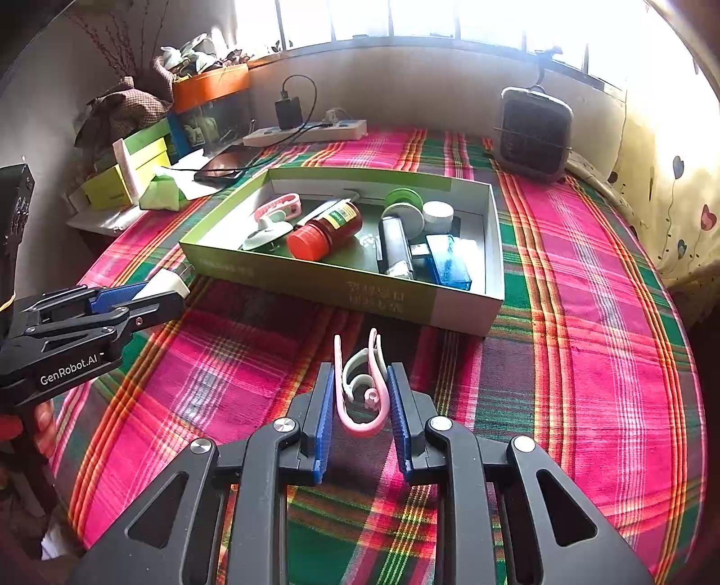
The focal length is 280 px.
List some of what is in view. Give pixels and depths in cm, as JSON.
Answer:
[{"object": "red-capped bottle", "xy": [324, 230], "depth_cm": 19.6}]

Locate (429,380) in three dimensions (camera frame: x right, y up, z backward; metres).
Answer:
(0.040, -0.043, -0.145)

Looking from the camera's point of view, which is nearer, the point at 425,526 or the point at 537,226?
the point at 425,526

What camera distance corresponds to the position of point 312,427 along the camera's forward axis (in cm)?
7.8

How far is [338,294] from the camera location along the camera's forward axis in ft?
0.566

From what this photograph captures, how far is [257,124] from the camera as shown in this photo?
2.048 ft

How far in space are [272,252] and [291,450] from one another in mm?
181

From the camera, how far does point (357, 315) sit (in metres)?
0.179

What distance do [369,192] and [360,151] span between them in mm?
179

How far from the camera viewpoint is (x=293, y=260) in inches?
6.39

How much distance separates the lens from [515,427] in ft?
0.393

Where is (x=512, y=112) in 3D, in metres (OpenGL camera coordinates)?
(0.215, 0.265, -0.274)

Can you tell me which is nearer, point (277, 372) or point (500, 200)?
point (277, 372)

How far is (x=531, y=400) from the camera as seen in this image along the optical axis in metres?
0.128

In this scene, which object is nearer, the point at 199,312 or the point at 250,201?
the point at 199,312

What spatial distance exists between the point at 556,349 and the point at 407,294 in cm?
10.9

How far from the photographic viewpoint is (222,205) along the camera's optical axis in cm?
23.2

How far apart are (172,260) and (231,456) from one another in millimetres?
254
